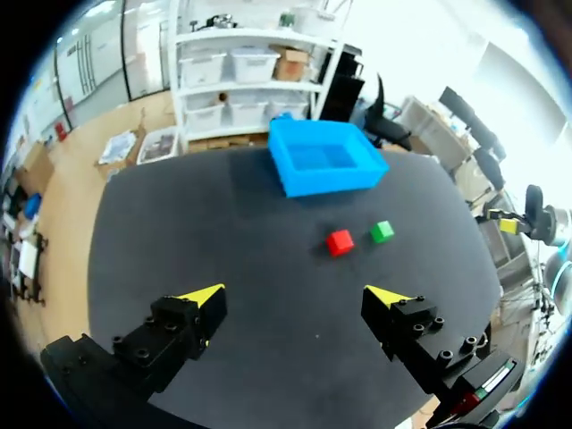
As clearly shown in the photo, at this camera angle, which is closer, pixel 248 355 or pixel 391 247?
pixel 248 355

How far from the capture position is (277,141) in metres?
0.34

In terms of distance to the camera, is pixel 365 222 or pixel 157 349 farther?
pixel 365 222

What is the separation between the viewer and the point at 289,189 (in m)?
0.33

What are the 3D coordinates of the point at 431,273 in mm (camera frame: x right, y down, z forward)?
(310, 125, 331)

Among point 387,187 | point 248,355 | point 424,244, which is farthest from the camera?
point 387,187

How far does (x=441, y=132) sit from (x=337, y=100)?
6.671 feet

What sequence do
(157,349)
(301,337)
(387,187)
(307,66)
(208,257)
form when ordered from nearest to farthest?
(157,349) < (301,337) < (208,257) < (387,187) < (307,66)

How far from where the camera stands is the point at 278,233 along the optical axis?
0.31 m

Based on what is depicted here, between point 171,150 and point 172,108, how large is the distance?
1.22 metres

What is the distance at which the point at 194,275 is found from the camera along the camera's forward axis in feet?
0.79

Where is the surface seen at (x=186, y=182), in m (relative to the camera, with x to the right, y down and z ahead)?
(-0.208, -0.070, 0.317)

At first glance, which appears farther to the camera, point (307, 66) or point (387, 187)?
point (307, 66)

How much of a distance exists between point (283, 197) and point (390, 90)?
2.45 metres

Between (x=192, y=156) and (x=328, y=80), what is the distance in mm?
1310

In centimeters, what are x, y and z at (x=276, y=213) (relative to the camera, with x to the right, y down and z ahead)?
(-3.1, -1.0, 32.9)

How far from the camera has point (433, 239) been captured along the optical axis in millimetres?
388

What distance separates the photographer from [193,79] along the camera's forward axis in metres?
0.84

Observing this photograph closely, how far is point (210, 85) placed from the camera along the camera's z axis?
0.93m

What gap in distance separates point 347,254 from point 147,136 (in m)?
1.70

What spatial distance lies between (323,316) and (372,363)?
125 millimetres

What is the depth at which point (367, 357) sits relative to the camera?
225mm

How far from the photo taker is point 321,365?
21.1cm
